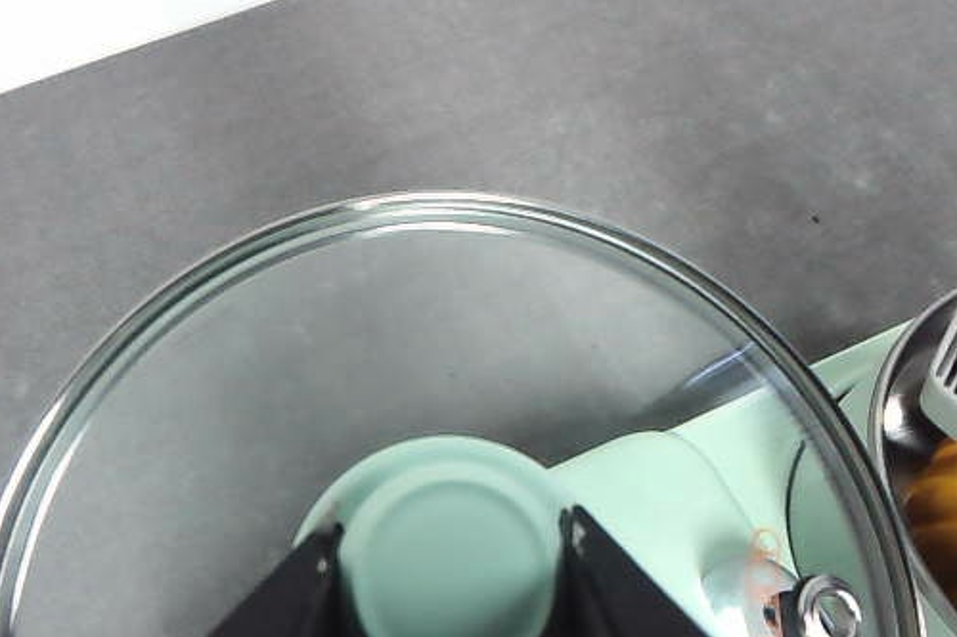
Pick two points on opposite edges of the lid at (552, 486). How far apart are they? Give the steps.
True size ≈ 14.8 cm
Edge pixels: (8, 486), (877, 486)
Size in the image = 877 − 8 = 869 px
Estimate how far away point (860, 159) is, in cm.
50.4
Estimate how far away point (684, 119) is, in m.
0.520
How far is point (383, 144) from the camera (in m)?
0.517
